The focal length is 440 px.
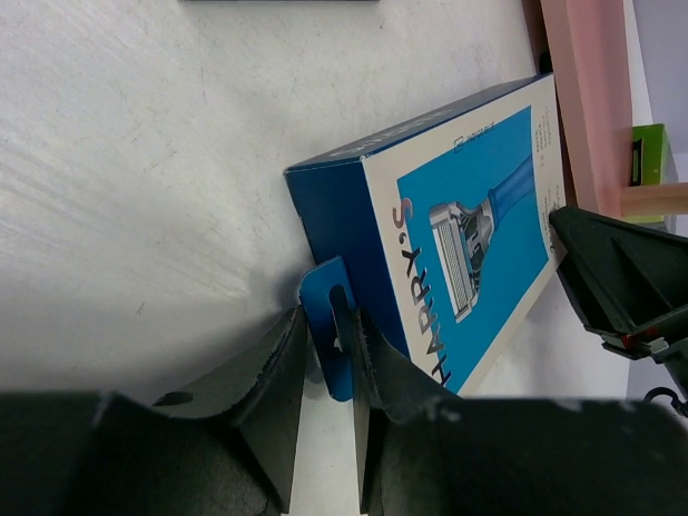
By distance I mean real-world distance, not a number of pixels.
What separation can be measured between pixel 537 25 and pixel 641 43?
47.6 centimetres

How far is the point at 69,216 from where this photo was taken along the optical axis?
9.8 cm

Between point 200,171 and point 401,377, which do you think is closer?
point 401,377

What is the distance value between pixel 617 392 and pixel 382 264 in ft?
2.108

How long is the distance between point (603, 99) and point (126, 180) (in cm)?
40.4

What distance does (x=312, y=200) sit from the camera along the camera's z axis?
0.143 metres

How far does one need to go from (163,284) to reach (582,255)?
225mm

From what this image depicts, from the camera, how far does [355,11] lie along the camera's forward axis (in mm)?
170

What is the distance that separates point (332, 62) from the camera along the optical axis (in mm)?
161

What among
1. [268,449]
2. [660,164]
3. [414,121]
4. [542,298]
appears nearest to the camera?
[268,449]

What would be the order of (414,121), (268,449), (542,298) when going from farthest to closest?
(542,298) > (414,121) > (268,449)

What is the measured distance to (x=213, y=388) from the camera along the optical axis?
0.079 m

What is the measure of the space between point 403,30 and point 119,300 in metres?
0.164

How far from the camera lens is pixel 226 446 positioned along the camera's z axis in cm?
5.2

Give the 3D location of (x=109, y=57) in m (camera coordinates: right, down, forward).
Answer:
(-0.056, -0.048, 0.104)

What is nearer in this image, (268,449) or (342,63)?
(268,449)

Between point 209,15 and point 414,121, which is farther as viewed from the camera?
point 414,121

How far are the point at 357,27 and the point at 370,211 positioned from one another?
88 millimetres

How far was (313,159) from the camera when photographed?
0.489 ft

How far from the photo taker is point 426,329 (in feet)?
0.509

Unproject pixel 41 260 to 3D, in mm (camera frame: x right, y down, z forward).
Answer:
(-66, 1, 94)

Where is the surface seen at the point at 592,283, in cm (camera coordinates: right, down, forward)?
(14.1, 1.4, 24.6)

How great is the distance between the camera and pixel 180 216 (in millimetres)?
118
